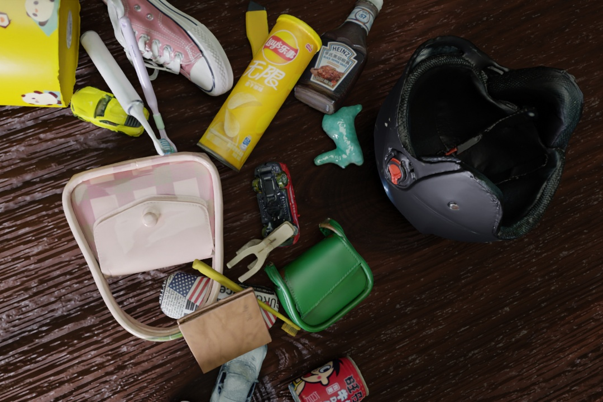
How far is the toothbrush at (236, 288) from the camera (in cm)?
66.5
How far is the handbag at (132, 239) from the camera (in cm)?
65.8
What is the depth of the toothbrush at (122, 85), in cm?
66.3
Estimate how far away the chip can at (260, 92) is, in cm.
70.0
